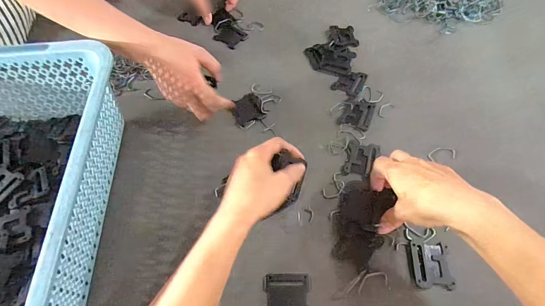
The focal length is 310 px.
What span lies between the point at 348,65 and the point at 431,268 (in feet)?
1.035

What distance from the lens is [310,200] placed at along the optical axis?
39.0 cm

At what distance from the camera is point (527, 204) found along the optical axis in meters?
0.389

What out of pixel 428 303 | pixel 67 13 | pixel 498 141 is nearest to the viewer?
pixel 428 303

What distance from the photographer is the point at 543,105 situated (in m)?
0.442

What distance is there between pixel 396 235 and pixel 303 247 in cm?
10.9

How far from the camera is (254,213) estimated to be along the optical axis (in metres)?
0.303

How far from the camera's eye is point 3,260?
328 mm

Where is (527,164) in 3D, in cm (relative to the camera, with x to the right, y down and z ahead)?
(33.5, 1.5, 41.0)

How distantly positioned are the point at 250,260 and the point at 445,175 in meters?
0.221

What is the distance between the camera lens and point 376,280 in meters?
0.340

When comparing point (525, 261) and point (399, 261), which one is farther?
point (399, 261)

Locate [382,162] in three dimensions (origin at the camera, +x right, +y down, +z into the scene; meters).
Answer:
(0.128, 0.011, 0.363)

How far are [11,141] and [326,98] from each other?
1.466ft

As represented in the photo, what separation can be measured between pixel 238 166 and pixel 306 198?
109mm

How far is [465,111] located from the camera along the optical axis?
0.456 m

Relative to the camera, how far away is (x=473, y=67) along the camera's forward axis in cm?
49.0

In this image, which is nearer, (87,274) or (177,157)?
(87,274)

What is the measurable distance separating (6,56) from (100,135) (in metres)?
0.155

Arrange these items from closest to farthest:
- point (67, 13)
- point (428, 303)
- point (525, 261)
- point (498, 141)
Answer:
point (525, 261)
point (428, 303)
point (67, 13)
point (498, 141)

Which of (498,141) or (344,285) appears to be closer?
(344,285)

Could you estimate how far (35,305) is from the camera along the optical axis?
0.233 metres

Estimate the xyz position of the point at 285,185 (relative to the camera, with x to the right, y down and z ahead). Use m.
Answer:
(0.014, 0.034, 0.325)
